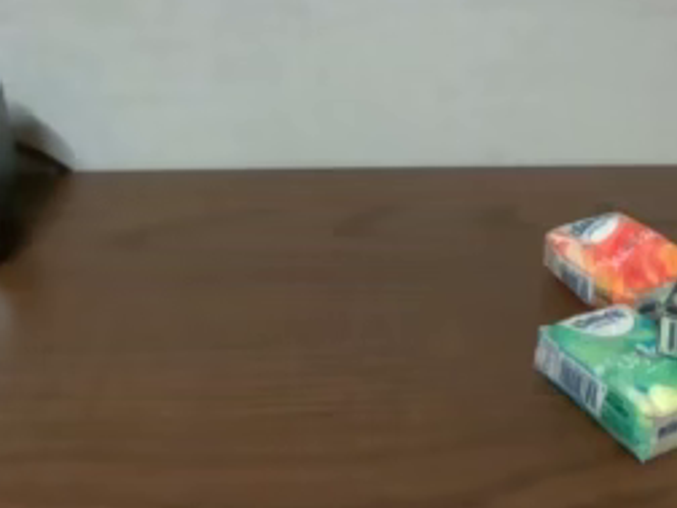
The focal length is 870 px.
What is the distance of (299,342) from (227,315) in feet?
0.154

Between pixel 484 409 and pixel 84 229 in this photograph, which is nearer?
pixel 484 409

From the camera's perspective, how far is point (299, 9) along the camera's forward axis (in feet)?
1.817

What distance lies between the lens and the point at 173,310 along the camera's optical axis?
18.17 inches

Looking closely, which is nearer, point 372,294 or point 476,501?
point 476,501

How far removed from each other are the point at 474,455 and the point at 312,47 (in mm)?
309

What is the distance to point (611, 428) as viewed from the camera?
358 millimetres

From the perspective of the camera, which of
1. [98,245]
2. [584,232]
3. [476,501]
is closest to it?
[476,501]

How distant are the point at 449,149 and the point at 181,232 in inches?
7.61

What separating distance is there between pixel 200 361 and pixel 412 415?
0.354 ft

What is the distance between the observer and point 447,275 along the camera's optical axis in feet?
1.601

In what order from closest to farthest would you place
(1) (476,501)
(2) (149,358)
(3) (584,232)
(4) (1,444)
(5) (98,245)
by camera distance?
(1) (476,501)
(4) (1,444)
(2) (149,358)
(3) (584,232)
(5) (98,245)

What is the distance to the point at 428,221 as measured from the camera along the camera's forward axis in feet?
1.792

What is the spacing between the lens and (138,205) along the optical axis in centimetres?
57.5

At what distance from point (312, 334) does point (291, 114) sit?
203 millimetres

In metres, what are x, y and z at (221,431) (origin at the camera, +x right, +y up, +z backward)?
(-0.049, -0.076, -0.376)

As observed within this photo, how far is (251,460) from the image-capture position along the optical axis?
0.358 meters

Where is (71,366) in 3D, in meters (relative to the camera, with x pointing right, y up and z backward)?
(-0.125, -0.054, -0.420)

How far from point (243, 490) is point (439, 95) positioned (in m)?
0.328

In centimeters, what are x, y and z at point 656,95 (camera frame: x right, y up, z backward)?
(21.8, 10.8, -58.4)

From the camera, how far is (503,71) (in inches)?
22.59

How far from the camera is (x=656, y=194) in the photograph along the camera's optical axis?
1.875 ft

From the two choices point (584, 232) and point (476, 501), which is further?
point (584, 232)
